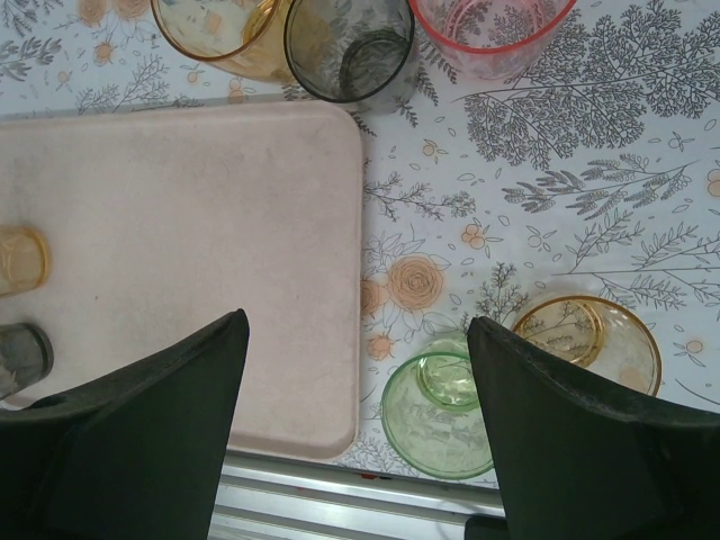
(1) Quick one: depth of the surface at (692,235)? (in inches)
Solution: 11
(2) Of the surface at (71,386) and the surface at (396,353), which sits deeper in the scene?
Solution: surface at (71,386)
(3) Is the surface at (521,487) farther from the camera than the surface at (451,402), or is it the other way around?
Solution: surface at (451,402)
